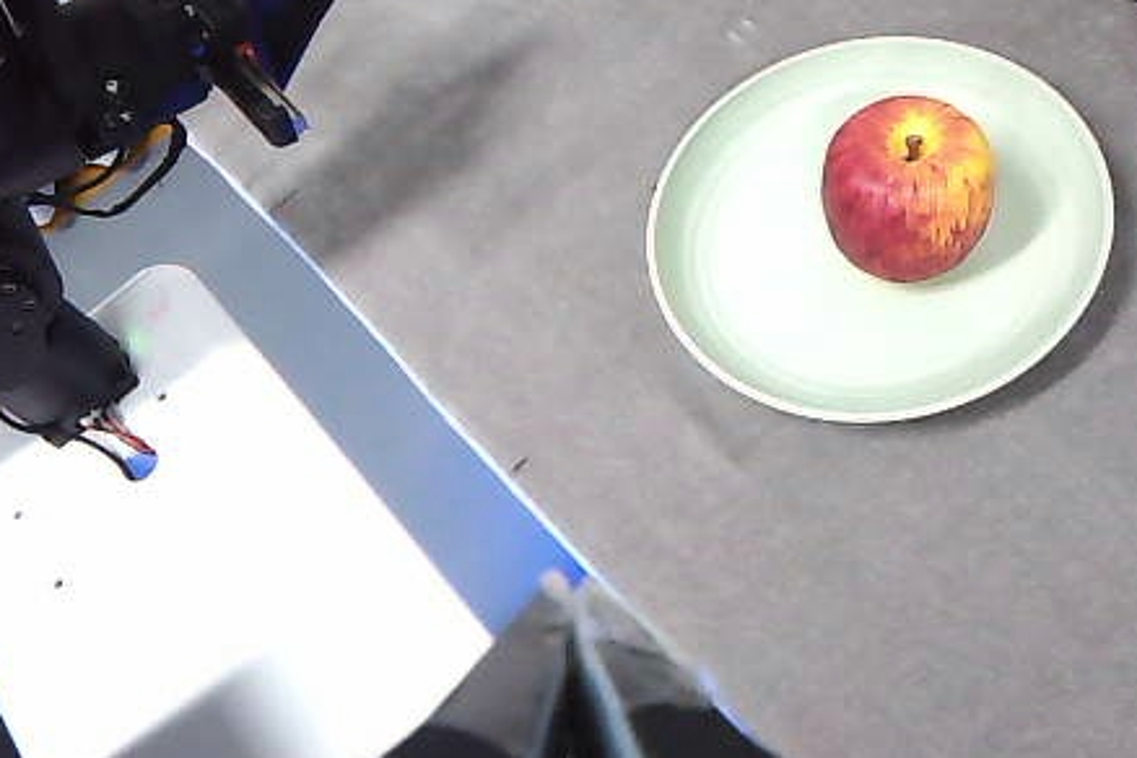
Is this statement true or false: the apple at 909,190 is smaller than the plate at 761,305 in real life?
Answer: True.
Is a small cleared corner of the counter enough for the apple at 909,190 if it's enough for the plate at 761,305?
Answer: Yes.
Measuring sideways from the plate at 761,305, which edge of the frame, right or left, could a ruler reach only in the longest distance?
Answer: Left.
